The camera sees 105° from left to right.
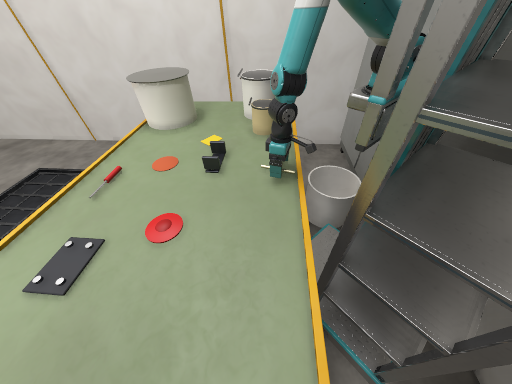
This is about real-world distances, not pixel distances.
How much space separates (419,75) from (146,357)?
2.106ft

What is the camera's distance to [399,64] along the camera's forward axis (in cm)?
35.1

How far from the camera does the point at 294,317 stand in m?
0.380

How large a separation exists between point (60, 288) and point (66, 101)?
10.033 feet

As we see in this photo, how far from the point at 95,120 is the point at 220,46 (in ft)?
6.323

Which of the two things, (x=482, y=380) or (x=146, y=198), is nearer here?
(x=146, y=198)

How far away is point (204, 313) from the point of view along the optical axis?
39.0cm

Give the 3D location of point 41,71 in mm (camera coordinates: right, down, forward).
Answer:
(-2402, -1349, 2204)

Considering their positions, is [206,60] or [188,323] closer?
[188,323]

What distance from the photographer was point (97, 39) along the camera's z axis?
6.397ft

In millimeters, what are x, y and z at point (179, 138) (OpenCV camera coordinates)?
(-359, -251, 924)

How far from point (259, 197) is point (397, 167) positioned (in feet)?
1.471

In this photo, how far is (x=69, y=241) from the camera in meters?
0.505

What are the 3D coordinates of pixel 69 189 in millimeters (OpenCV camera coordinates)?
(-638, -9, 673)

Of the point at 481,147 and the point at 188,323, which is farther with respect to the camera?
the point at 481,147

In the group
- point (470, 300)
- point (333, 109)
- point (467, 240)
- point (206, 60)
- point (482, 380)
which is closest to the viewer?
point (467, 240)

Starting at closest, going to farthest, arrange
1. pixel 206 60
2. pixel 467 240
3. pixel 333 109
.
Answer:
pixel 467 240, pixel 206 60, pixel 333 109

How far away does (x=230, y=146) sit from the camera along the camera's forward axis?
0.856 meters

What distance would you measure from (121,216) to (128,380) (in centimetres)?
39.9

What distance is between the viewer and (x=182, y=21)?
1.796 m

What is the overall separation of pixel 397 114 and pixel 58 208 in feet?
3.033

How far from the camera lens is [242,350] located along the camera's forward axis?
34.6cm

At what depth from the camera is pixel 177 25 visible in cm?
181.9
